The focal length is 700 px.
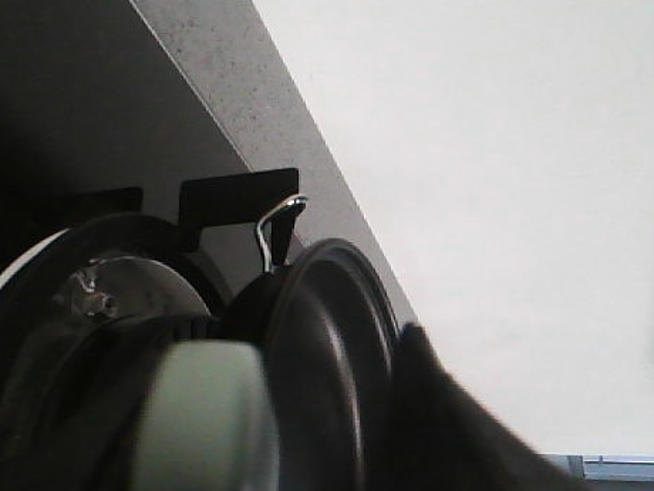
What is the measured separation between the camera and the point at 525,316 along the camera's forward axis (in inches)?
28.65

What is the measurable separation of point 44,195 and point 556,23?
0.295m

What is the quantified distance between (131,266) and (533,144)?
0.332m

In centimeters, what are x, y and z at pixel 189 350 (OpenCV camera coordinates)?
(-2.1, 1.6, 10.5)

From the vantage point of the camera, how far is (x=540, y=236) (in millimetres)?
590

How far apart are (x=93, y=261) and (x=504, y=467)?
0.554ft

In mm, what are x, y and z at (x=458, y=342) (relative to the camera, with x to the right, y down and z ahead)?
(151, 111, 810)

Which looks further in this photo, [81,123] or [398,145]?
[398,145]

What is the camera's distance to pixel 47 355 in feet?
0.644

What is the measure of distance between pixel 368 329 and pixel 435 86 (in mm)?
215

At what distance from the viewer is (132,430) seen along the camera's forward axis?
0.294ft

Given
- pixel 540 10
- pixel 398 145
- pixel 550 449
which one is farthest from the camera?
pixel 550 449

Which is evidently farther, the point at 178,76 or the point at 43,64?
the point at 178,76

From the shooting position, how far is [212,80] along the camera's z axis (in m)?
0.360

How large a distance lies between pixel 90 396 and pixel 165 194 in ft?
0.405

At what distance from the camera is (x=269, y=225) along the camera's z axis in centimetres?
25.3

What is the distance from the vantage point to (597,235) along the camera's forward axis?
57.7 centimetres

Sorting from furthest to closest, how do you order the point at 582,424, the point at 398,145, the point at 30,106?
the point at 582,424 → the point at 398,145 → the point at 30,106

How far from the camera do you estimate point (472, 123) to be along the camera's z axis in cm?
47.5

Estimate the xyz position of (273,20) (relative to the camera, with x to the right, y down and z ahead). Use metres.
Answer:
(-0.032, -0.135, 0.419)

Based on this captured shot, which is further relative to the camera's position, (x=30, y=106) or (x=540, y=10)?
(x=540, y=10)

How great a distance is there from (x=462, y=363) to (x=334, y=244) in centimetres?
65.0

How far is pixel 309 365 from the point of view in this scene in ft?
0.891
